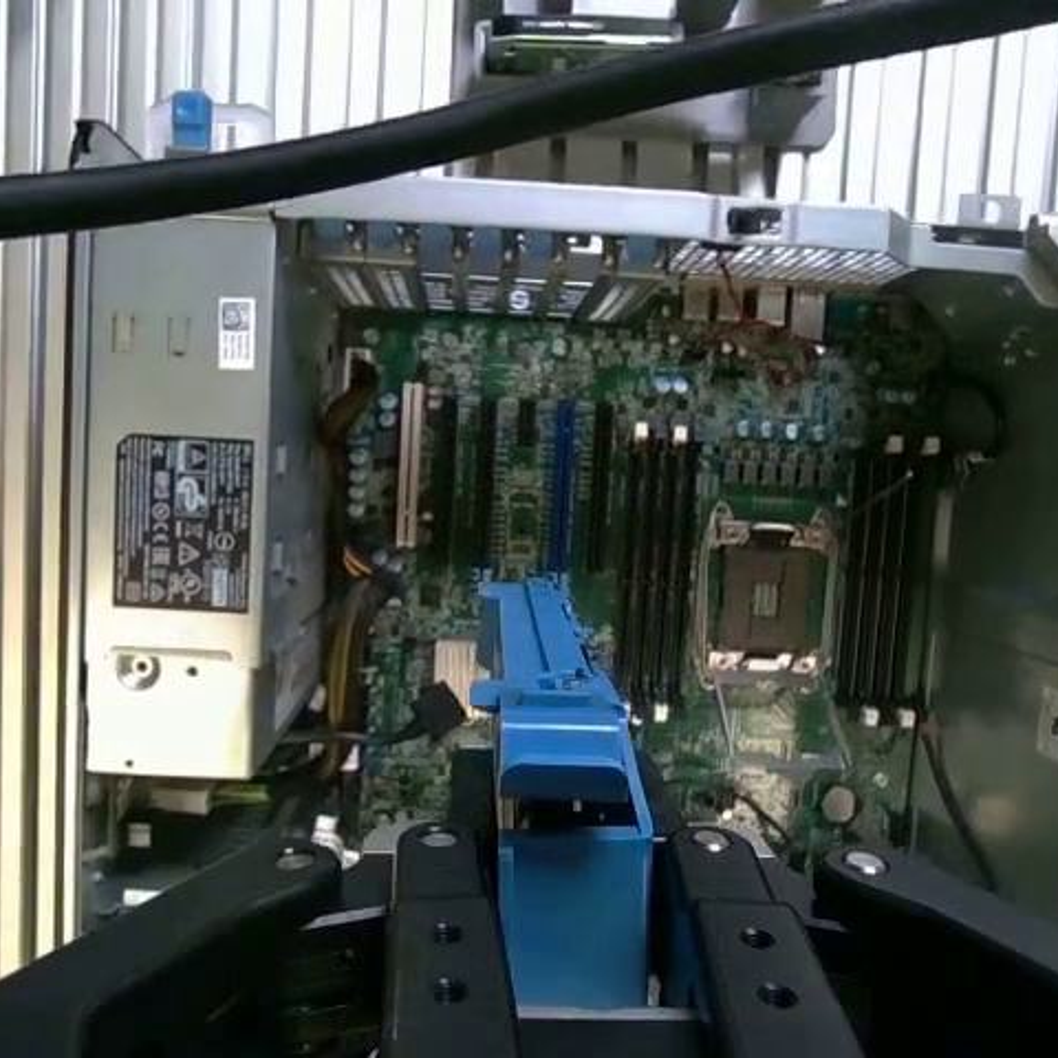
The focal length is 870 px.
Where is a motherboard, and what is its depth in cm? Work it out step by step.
Pixel: (719, 479)
Endpoints: (359, 569), (921, 577)
Span in the image = sqrt((921 - 359)^2 + (577 - 569)^2) = 562 px
Actual span ≈ 30.8 cm
Depth = focal length * actual span / span in the image = 870 * 30.8 / 562 = 47.7 cm
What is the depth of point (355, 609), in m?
0.390
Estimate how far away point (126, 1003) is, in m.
0.079
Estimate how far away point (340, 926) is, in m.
0.099
